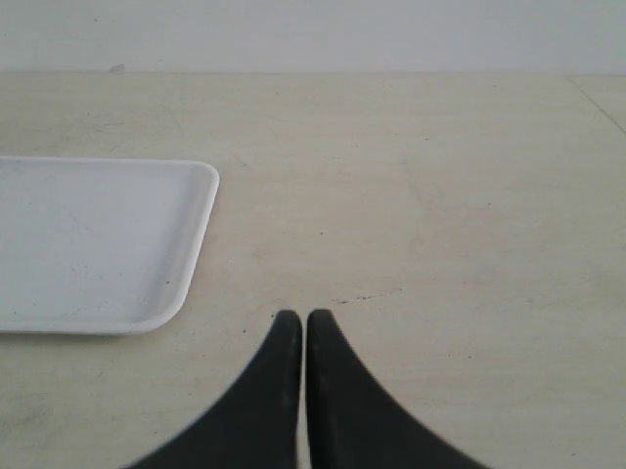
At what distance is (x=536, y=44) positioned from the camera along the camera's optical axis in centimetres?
60.2

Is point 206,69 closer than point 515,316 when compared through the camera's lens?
No

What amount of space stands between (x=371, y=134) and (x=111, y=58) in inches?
14.02

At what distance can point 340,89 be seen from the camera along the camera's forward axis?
0.595 metres

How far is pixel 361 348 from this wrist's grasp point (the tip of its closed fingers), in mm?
192

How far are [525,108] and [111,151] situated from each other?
0.452 m

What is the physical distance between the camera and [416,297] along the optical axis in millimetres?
335

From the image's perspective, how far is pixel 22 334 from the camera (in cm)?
31.1

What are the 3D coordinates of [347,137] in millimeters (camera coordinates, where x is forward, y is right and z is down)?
(504, 38, -80)

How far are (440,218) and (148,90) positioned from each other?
39.2cm

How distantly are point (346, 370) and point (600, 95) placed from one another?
62.3 cm

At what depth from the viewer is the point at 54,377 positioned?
287 millimetres

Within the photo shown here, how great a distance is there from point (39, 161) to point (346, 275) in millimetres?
317

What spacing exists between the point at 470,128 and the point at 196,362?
1.233 ft

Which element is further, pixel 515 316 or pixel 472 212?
pixel 472 212

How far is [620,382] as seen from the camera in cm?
28.4

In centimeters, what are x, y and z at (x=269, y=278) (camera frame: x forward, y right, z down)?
(34.8, -3.0, 4.8)

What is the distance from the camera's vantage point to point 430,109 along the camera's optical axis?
55.3 cm

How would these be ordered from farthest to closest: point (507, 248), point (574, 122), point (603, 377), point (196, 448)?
point (574, 122)
point (507, 248)
point (603, 377)
point (196, 448)

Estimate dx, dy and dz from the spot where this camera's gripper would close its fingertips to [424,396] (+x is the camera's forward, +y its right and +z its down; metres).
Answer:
(0.157, 0.065, 0.073)

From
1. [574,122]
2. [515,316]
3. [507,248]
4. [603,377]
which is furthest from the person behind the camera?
[574,122]

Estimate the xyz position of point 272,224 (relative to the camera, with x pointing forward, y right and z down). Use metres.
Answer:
(0.396, -0.032, 0.009)

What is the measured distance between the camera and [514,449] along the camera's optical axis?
254 millimetres

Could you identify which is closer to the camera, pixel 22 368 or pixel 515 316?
pixel 22 368

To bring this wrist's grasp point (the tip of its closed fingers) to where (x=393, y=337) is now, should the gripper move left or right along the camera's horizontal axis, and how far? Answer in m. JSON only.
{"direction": "right", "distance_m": 0.053}

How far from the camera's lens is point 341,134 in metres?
0.510

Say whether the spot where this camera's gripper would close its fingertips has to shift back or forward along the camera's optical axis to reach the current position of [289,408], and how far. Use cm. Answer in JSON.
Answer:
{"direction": "back", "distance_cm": 4.6}
